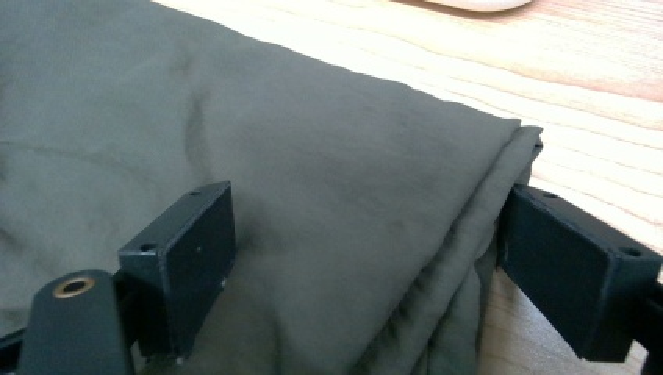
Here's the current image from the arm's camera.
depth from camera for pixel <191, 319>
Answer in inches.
Pixel <191, 319> sits about 2.7 in away.
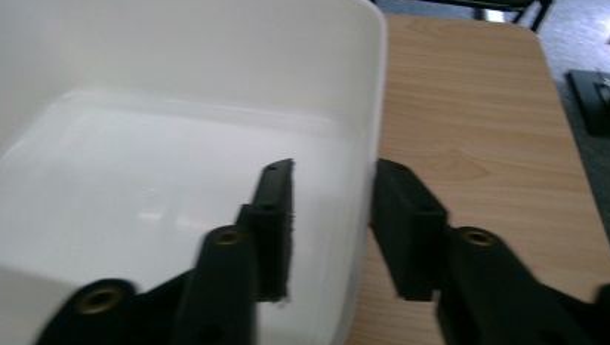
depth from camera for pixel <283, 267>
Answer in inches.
Pixel <283, 267> sits about 3.2 in away.
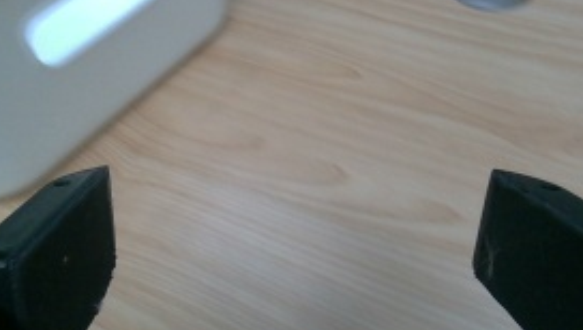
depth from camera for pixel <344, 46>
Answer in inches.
Pixel <344, 46> sits about 10.3 in away.
